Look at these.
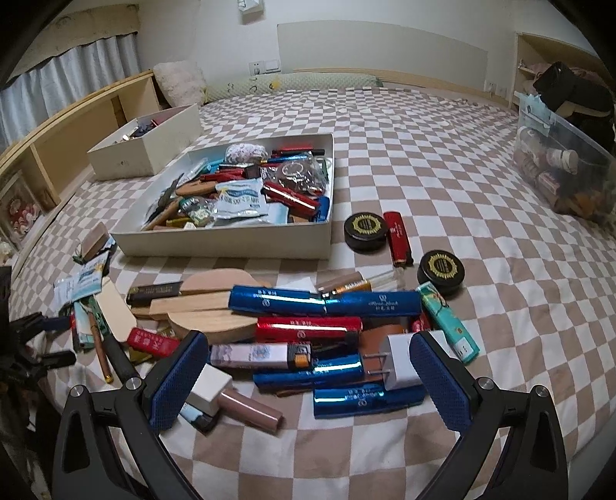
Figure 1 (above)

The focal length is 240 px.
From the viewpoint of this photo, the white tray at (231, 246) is 0.246 meters away.
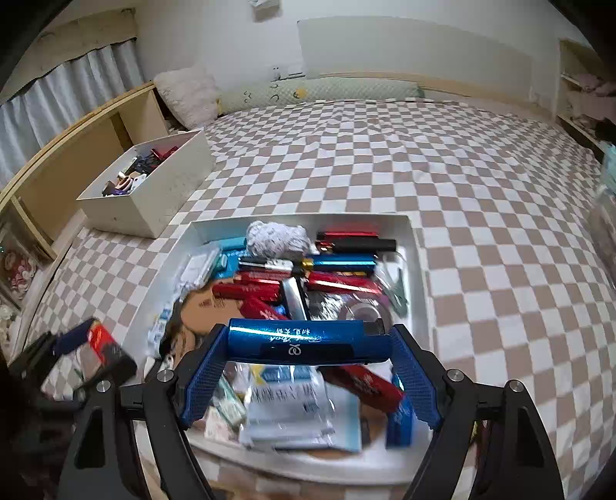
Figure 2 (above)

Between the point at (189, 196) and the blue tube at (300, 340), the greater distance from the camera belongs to the point at (189, 196).
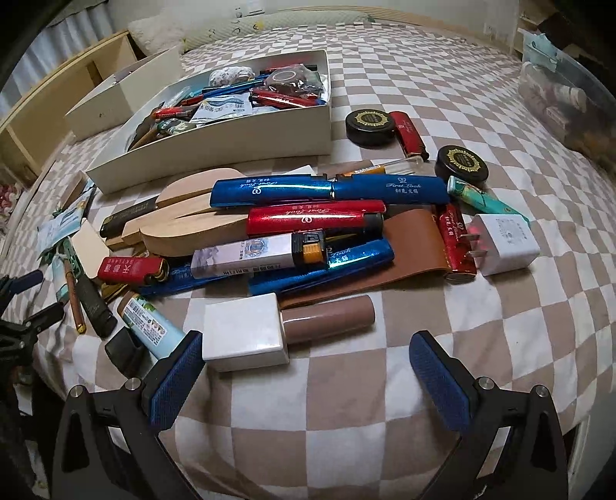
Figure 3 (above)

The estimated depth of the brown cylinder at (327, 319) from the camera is 0.111 meters.
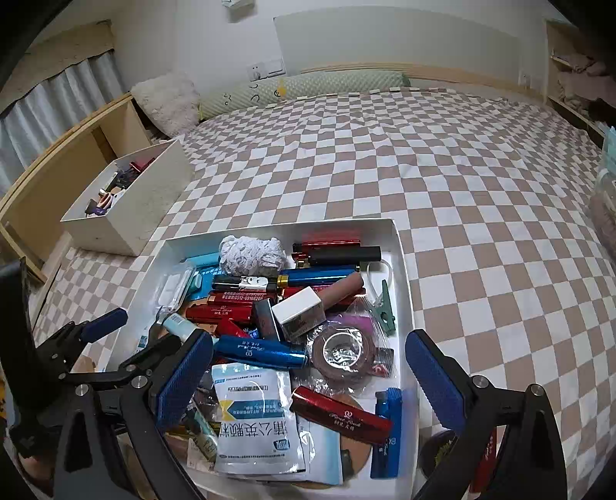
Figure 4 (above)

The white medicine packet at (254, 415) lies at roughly 0.151 meters from the camera.
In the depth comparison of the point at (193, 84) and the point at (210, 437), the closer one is the point at (210, 437).
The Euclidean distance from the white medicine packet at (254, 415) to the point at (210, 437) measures 0.046 meters.
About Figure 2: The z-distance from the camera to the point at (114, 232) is 0.433 meters.
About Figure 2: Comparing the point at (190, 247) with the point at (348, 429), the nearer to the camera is the point at (348, 429).
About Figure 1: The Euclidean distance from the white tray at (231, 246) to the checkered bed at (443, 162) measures 0.420 meters.
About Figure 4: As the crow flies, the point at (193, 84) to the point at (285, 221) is 1.081 meters.
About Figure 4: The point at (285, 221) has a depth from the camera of 0.337 meters.
